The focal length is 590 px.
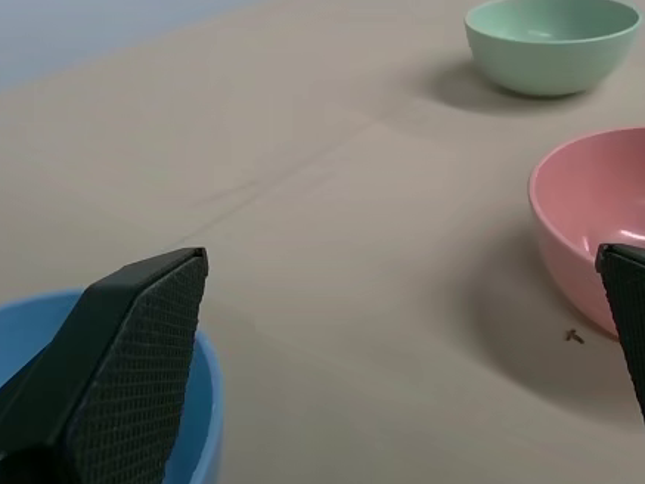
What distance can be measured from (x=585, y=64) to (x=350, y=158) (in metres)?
0.186

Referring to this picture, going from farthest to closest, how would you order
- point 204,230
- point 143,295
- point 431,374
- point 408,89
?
point 408,89 > point 204,230 > point 431,374 > point 143,295

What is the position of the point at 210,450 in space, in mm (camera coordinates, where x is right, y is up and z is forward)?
(-32, -60, 171)

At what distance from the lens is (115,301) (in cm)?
7.4

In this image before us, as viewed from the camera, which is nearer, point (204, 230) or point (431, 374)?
point (431, 374)

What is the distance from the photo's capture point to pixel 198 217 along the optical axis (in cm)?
37.2

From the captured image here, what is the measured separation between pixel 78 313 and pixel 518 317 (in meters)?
0.224

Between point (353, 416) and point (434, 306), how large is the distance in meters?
0.071

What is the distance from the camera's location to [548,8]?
502 mm

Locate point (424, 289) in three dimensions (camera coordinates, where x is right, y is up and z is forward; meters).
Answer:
(0.050, -0.023, 0.286)

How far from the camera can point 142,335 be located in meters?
0.075

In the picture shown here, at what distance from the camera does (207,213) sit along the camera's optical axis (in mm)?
374

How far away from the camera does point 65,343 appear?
0.068 m

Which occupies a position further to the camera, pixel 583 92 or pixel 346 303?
pixel 583 92

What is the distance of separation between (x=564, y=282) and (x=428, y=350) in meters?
0.065

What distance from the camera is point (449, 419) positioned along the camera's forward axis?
0.738ft

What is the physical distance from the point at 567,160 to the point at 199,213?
0.727ft

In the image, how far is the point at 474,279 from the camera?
0.286m

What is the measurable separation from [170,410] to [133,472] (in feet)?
0.045

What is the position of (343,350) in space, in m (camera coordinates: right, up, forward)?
(0.009, -0.048, 0.262)

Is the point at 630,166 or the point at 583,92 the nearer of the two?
the point at 630,166

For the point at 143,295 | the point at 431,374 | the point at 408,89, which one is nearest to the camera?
the point at 143,295

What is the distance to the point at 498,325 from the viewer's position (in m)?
0.260
